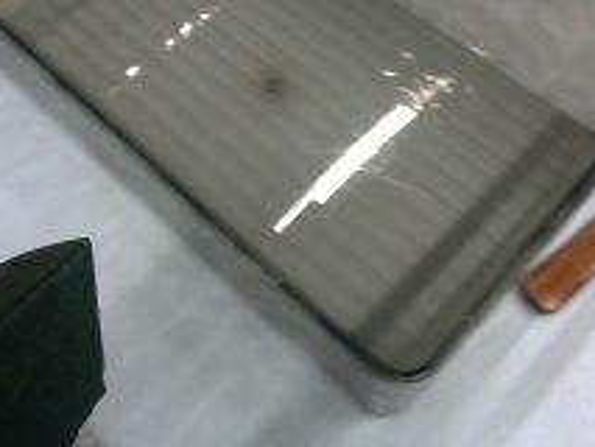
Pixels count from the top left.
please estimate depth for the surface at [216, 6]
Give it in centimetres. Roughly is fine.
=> ~29 centimetres.
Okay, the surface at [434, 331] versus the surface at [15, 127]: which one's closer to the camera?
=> The surface at [434, 331].
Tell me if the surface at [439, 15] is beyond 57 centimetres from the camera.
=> No.
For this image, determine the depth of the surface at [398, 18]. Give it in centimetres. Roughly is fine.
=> ~28 centimetres.
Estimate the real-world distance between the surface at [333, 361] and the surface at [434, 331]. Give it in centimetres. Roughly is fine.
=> ~4 centimetres.
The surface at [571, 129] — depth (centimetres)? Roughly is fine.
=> ~25 centimetres.
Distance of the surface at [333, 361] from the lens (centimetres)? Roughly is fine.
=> ~21 centimetres.
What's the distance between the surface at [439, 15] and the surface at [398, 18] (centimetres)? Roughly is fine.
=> ~2 centimetres.
